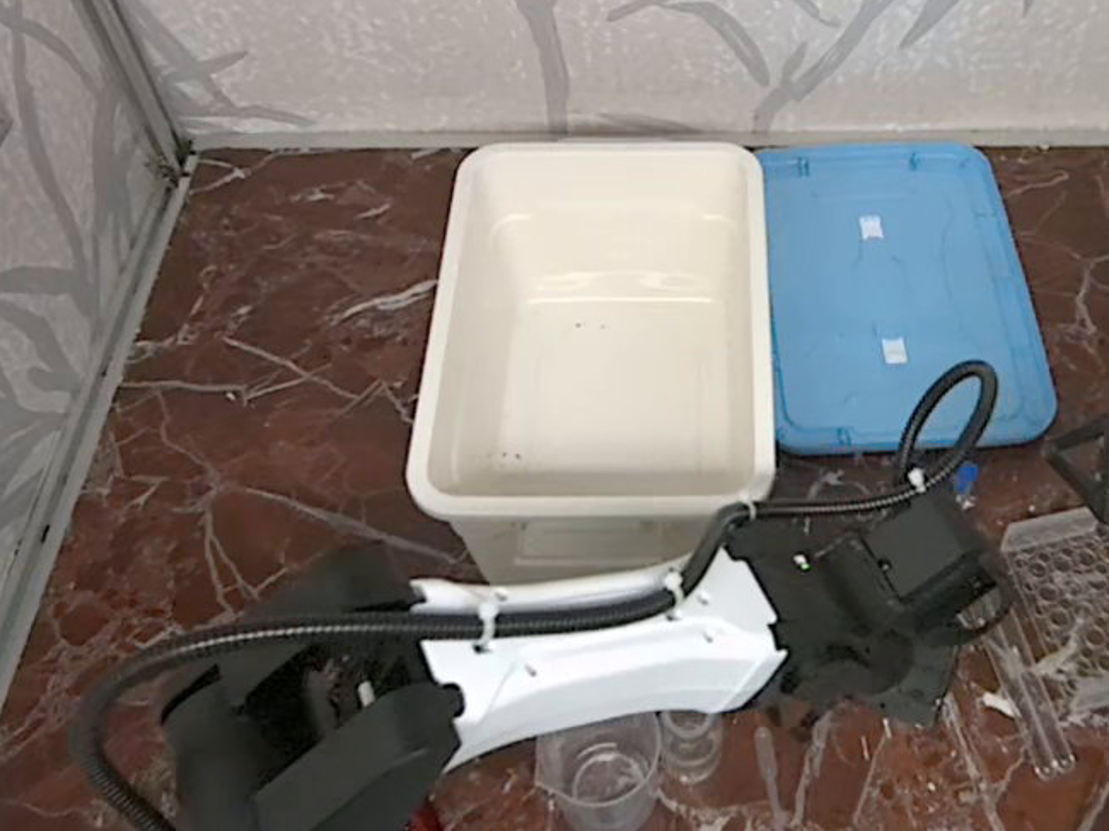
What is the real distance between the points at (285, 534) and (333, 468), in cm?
6.4
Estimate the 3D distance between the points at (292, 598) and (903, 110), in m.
0.89
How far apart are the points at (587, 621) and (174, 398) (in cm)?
66.1
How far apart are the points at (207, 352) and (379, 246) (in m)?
0.17
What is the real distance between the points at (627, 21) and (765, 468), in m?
0.52
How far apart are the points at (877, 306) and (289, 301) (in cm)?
52.3
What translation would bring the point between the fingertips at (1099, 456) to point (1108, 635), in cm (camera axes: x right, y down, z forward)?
3.3, 14.1, 8.7
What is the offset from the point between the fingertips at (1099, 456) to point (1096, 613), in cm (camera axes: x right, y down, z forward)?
3.1, 13.1, 10.7
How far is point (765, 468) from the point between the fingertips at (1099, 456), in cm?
21.4
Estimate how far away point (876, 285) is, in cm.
112.2
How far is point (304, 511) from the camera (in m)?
0.98
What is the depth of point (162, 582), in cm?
95.0
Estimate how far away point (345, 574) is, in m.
0.48
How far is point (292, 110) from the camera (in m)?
1.25
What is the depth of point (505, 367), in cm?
105.8
